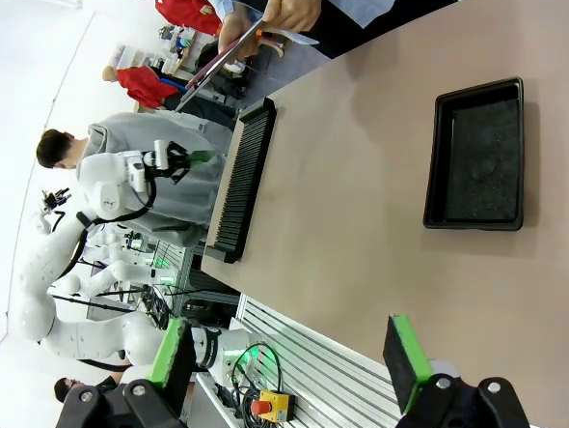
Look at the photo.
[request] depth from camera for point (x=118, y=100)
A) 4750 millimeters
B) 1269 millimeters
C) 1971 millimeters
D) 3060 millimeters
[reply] A
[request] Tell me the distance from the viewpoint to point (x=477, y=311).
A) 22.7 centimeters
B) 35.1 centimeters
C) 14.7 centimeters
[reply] B
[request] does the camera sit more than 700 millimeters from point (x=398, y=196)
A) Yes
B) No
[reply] B
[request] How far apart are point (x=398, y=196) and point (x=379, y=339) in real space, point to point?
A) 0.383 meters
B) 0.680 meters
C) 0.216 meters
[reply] C
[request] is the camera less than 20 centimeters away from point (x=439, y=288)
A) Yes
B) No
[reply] B
